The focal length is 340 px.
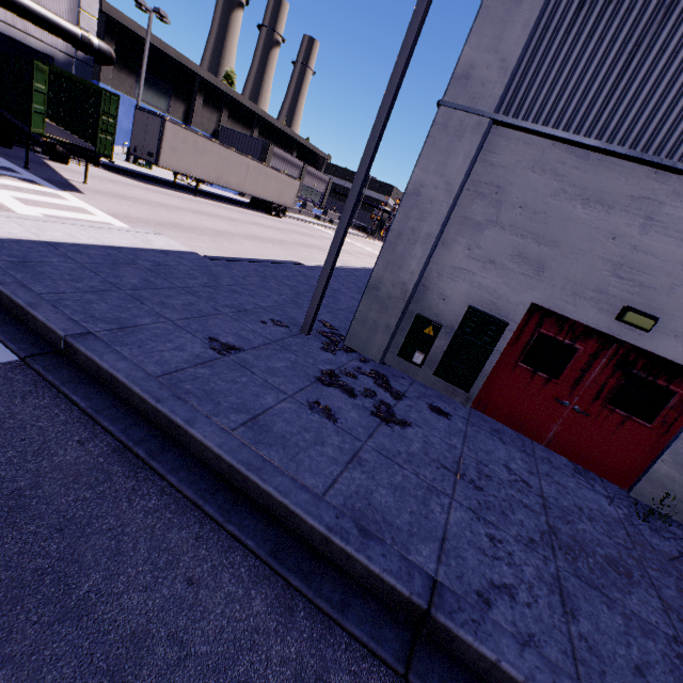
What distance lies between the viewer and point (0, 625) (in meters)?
2.04

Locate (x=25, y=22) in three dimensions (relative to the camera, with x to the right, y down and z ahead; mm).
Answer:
(-16939, -17053, 18281)

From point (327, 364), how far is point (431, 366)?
230 centimetres

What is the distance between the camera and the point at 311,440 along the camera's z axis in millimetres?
4234

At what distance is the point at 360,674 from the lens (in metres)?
2.47

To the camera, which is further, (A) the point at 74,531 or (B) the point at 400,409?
(B) the point at 400,409

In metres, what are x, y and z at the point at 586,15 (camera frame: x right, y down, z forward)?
(3.75, -4.99, 5.23)

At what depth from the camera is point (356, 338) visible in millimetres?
7535

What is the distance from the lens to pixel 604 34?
5184 millimetres

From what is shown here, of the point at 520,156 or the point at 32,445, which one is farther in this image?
the point at 520,156

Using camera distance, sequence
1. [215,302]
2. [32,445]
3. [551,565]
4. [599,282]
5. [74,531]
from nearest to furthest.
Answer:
[74,531] < [32,445] < [551,565] < [599,282] < [215,302]

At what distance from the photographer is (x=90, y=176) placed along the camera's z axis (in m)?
16.5

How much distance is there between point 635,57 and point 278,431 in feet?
24.5

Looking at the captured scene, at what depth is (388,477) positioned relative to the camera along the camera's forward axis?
13.6 ft

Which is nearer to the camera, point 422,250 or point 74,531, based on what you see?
point 74,531

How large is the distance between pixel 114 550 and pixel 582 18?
893 centimetres

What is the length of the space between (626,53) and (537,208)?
233cm

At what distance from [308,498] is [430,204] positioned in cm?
551

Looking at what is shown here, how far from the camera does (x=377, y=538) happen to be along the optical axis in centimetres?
324

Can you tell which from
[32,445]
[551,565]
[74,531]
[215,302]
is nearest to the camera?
[74,531]

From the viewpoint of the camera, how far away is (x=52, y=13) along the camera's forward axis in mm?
18094

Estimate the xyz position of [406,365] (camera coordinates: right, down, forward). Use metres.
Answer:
(1.40, 0.52, 7.40)

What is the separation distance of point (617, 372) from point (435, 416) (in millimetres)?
3228
